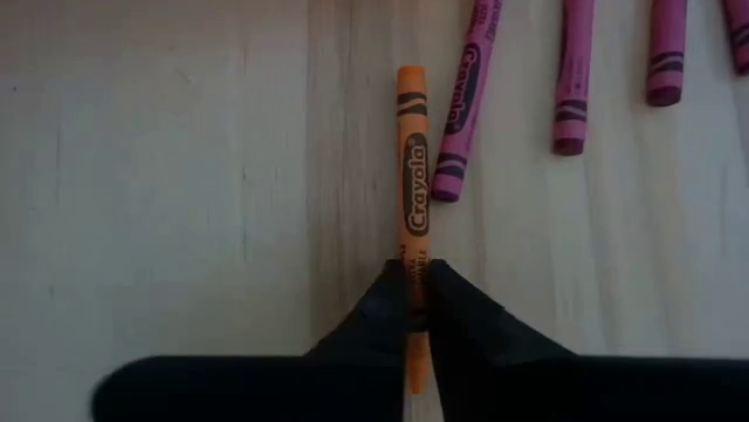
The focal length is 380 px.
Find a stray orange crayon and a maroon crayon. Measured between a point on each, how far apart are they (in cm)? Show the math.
Stray orange crayon: at (412, 81), depth ≈ 10.3 cm
Maroon crayon: at (659, 63), depth ≈ 11.5 cm
Gap in the image plane ≈ 7.8 cm
Depth gap = 11.5 - 10.3 = 1.2 cm
Total distance = sqrt(gap in the image plane^2 + depth gap^2) = sqrt(7.8^2 + 1.2^2) = 7.9 cm
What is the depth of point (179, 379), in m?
0.035
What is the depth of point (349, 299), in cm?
10.5
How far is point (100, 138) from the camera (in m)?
0.101
